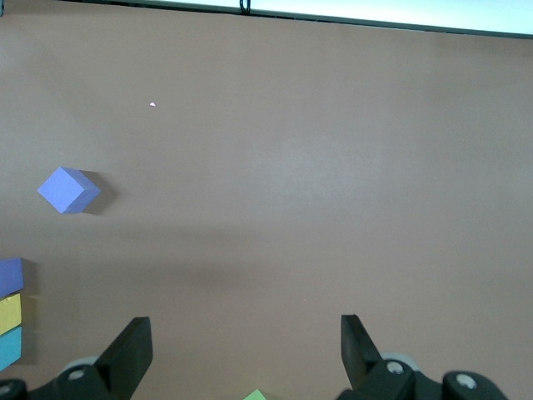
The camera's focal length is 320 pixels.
the purple cube @ column 69, row 191 span across: 8.0 centimeters
the yellow block @ column 13, row 304 depth from viewpoint: 60.1 centimeters
viewer distance to the purple cube @ column 69, row 191: 55.7 centimeters
the yellow block @ column 13, row 304 distance from the purple cube @ column 69, row 191: 25.4 centimeters
